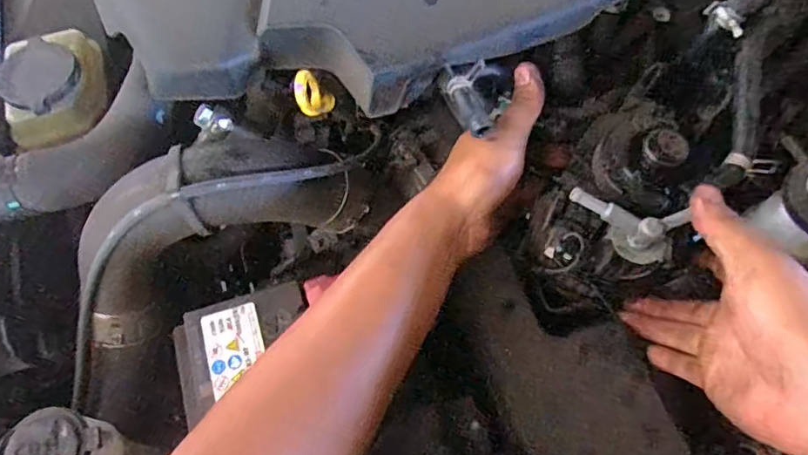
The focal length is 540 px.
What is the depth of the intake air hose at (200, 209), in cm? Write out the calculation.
Edges: (74, 407), (355, 159)
Physical size ≈ 29.7 cm
Apparent size = √((355 - 74)² + (407 - 159)²) = 375 px
Depth = focal length × physical size / apparent size = 540 × 29.7 / 375 = 42.8 cm
